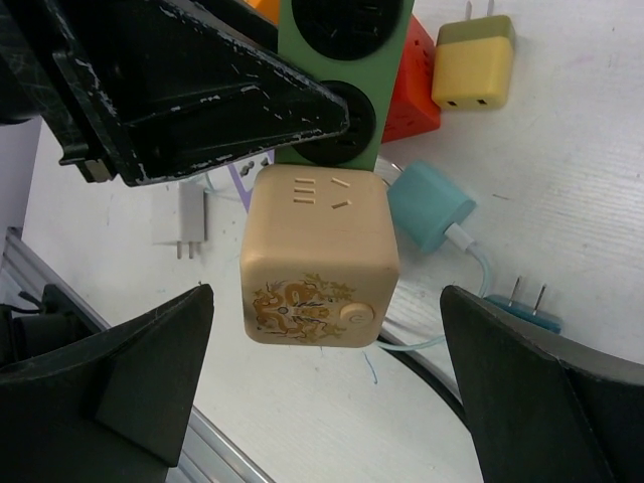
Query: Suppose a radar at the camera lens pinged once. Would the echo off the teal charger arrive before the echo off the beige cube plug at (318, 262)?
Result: no
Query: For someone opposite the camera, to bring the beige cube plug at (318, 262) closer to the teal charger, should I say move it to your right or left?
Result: left
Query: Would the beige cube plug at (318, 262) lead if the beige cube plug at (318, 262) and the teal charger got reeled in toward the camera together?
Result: yes
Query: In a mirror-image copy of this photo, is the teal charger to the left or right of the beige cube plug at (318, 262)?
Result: left
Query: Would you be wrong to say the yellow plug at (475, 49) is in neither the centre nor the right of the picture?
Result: yes
